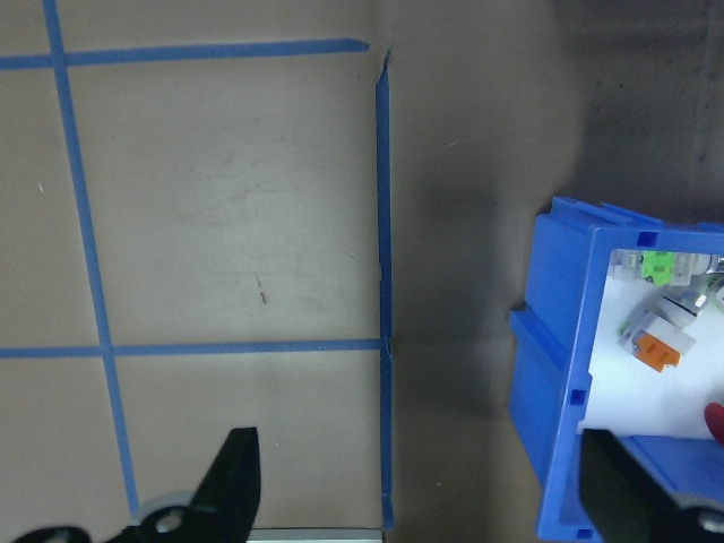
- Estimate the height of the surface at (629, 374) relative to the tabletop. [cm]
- About 2.1 centimetres.
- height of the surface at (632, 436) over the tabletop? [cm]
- About 2.6 centimetres.
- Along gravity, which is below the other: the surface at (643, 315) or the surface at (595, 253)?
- The surface at (643, 315).
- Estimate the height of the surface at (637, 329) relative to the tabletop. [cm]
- About 4.5 centimetres.
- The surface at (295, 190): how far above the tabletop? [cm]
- About 0.0 centimetres.
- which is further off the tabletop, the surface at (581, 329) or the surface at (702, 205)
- The surface at (581, 329).
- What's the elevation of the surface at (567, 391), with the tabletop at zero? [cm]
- About 13.8 centimetres.
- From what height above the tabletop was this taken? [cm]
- About 41.3 centimetres.
